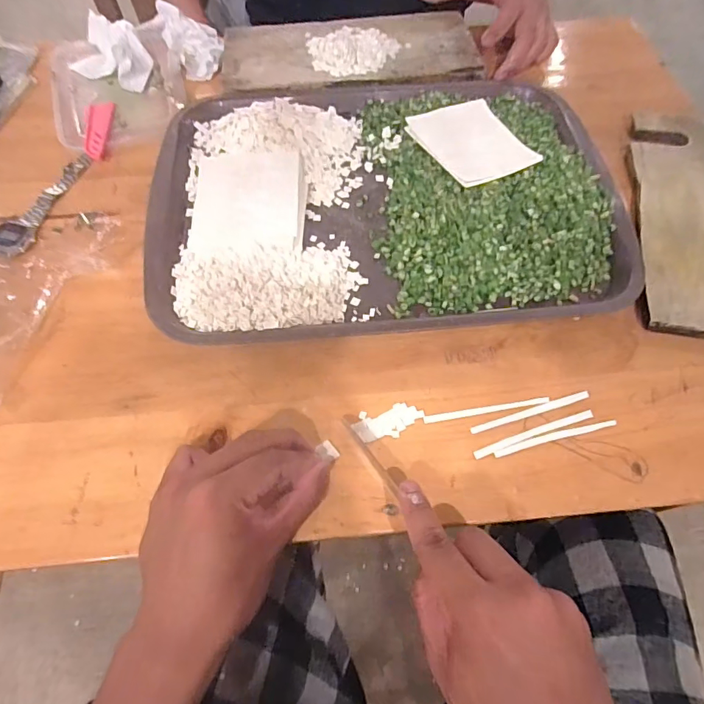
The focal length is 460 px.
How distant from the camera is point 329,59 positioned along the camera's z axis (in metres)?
0.513

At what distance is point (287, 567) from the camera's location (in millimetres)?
402

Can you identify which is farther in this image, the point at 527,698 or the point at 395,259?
the point at 395,259

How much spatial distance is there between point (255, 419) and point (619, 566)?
0.341 metres

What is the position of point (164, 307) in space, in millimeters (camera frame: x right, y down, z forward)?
(-152, -36, 373)

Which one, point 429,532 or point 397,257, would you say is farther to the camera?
point 397,257

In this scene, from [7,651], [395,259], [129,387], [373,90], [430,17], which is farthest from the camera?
[7,651]

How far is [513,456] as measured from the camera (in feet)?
1.090

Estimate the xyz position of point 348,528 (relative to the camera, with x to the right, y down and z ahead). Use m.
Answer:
(-0.002, 0.120, 0.312)

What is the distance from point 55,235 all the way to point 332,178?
26.3cm

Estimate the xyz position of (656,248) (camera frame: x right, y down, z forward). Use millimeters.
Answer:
(267, -91, 404)

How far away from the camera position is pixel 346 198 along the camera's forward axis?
1.444 ft

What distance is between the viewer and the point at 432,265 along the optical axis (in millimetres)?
387

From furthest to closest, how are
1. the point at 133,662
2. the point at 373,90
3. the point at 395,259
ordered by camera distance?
the point at 373,90, the point at 395,259, the point at 133,662

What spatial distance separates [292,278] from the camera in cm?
37.0

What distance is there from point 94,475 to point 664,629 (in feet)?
1.527

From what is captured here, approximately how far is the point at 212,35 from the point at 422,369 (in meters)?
0.492

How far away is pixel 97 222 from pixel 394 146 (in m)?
0.295

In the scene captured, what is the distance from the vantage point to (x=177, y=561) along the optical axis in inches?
9.96

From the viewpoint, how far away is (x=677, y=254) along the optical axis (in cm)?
40.1

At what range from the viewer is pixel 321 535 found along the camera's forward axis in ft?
1.011

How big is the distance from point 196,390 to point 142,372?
4.6 centimetres
